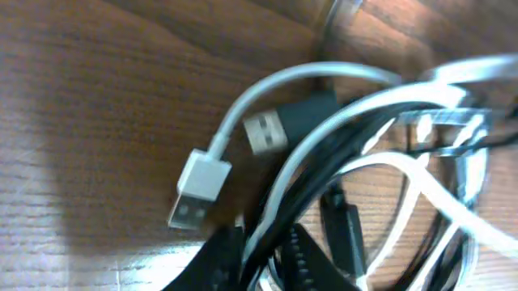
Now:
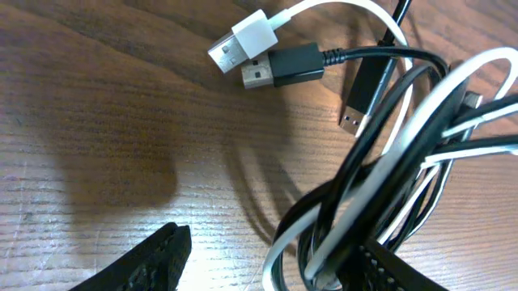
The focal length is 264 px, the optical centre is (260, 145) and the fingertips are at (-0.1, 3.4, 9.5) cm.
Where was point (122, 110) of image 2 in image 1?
[100, 76]
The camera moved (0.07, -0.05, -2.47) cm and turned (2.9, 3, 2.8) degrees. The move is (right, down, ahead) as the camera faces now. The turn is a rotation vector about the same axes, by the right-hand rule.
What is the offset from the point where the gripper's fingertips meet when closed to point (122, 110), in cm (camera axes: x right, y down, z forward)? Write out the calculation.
Same point in image 1: (100, 76)
Lens distortion: small
Without the rotation = (100, 76) rotated by (-2.9, -3, -2.8) degrees = (79, 96)
Parallax in x = 79 − 122 = -43 px
Pixels from centre = 79 − 260 = -181 px
Depth = (focal length × move right − pixels from centre × move ahead) / parallax = (264 × 0.07 − (-181) × (-2.47)) / (-43) = (18.48 − 447.07) / (-43) = -428.59 / (-43) = 10.0 cm
Right of the camera = (x − centre x) × depth / focal length = (122 − 260) × 10.0 / 264 = -5.2 cm
Down from the camera = (y − centre y) × depth / focal length = (110 − 145) × 10.0 / 264 = -1.3 cm
From the fingertips = (right, down, depth) − fingertips = (-5.2, -1.3, 10.0) − (-0.1, 3.4, 9.5) = (-5.1, -4.7, 0.5) cm
Between the fingers? no
